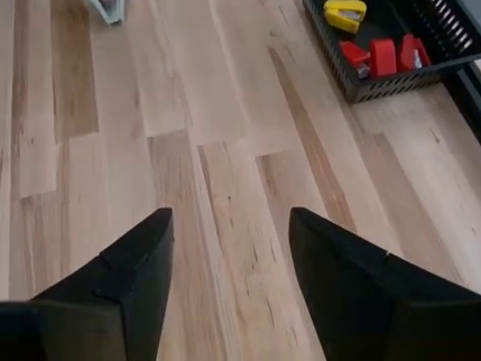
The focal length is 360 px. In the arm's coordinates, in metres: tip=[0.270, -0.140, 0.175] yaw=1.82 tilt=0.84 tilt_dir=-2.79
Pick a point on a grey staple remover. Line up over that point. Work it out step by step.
Grey staple remover: pixel (107, 1)
Where the gripper would land: (244, 294)
Gap right in the picture ≈ -0.140 m
Gap up in the picture ≈ 0.317 m
Picture right, in the arm's axes = (cos(yaw), sin(yaw)) = (cos(1.82), sin(1.82)) = (-0.247, 0.969)
Picture up, in the arm's axes = (-sin(yaw), cos(yaw)) = (-0.969, -0.247)
Move = gap right × picture right + gap up × picture up = -0.140 × (-0.247, 0.969) + 0.317 × (-0.969, -0.247) = (-0.273, -0.214) m
Target = tip + move = (0.270, -0.140) + (-0.273, -0.214) = (-0.003, -0.354) m
Distance to move = √((-0.273)² + (-0.214)²) = 0.347 m
Lined up already (within 0.02 m)? 0.347 ≥ 0.02, so no
